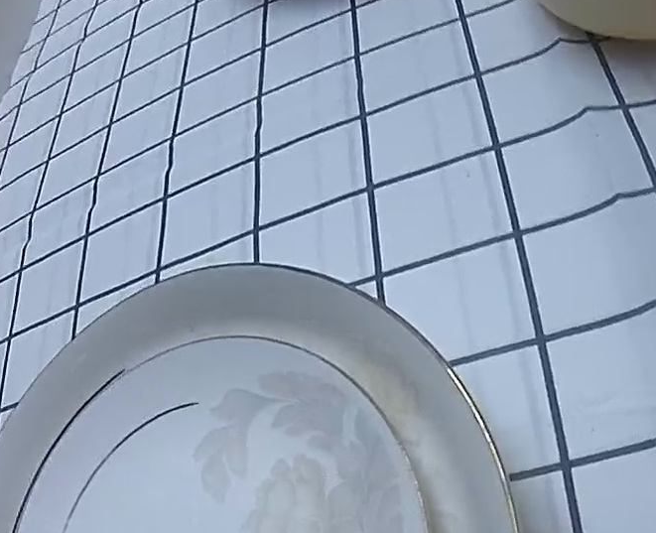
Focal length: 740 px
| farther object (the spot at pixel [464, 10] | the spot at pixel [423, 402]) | The spot at pixel [464, 10]. |
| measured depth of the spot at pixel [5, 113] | 0.467 metres. |
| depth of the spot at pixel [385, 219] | 0.252 metres. |
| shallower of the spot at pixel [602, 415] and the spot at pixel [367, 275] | The spot at pixel [602, 415]. |
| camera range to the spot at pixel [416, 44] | 0.294 metres. |
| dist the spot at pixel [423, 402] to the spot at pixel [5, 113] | 0.413 metres. |
